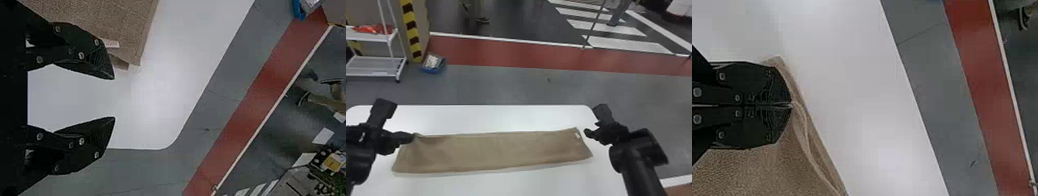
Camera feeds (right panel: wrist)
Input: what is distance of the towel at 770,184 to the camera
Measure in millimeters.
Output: About 235 millimeters from the camera.
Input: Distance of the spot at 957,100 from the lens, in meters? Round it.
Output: Its depth is about 1.90 meters.
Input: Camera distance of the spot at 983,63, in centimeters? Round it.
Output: It's 223 centimeters away.
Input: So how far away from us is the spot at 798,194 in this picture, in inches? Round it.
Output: It's 10 inches away.
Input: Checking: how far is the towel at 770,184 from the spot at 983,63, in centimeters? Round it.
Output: Somewhere around 240 centimeters.
